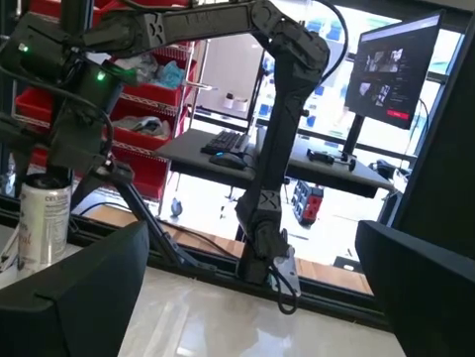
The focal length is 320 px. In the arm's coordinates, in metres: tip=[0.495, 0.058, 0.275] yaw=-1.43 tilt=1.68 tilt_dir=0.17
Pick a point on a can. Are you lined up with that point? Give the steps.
Can: at (42, 223)
Spot straight below the gripper: below the image
Offset right in the image ~ -0.209 m
Offset up in the image ~ 0.273 m
Image right, in the arm's axes = (cos(yaw), sin(yaw)) = (cos(-1.43), sin(-1.43)) = (0.140, -0.990)
Image up, in the arm's axes = (-sin(yaw), cos(yaw)) = (0.990, 0.140)
Move = offset right * image right + offset up * image up = -0.209 * (0.140, -0.990) + 0.273 * (0.990, 0.140) = (0.241, 0.245) m
New position = tip + move = (0.495, 0.058) + (0.241, 0.245) = (0.736, 0.303) m
Distance to move = sqrt(0.241**2 + 0.245**2) = 0.344 m
Lined up (within 0.02 m)? 0.344 >= 0.02, so no
